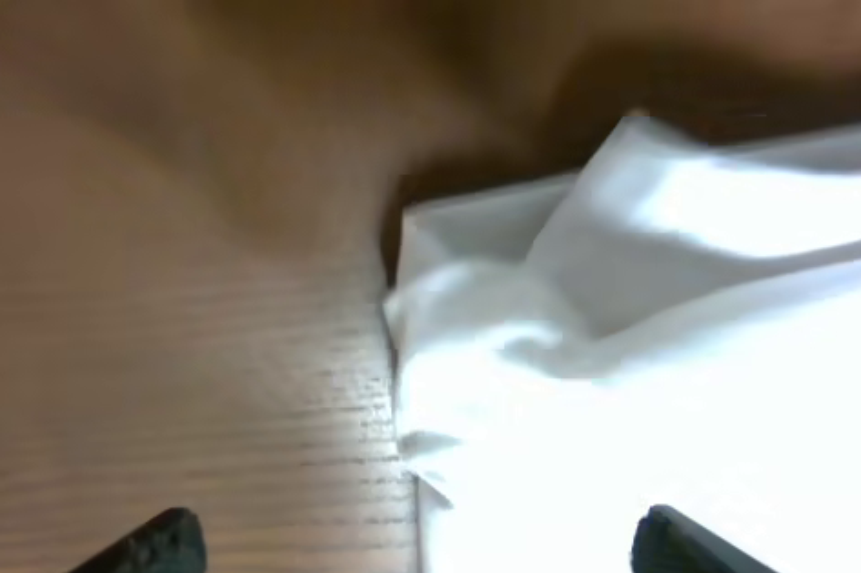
end effector to the white fabric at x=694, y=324 axial: 7.3 centimeters
left or right from the gripper to the white fabric: Right
